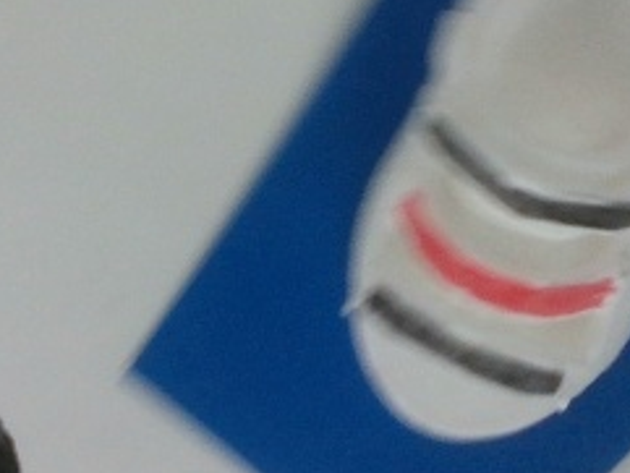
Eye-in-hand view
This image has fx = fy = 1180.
Depth of pixel 231,401 from the viewer, in meters?
~0.282 metres.
Is the camera more than 0.55 metres away from pixel 618,408? Yes or no?
No.
Give me the depth of pixel 132,19. (Unit: meters)
~0.255 metres.
Could you check if pixel 283,179 is closer to the camera than 0.1 metres? Yes or no?
No.
Where along the depth axis is pixel 241,126, counting from the camera, in meters?
~0.256 metres.
What's the as-the-crow-flies distance from pixel 618,408 to pixel 531,456, in meters?
~0.022 metres.
Need depth of pixel 362,364 from the camera. (Unit: meters)
~0.269 metres.
Pixel 362,364 from pixel 241,126, distance, in meters?
~0.061 metres.
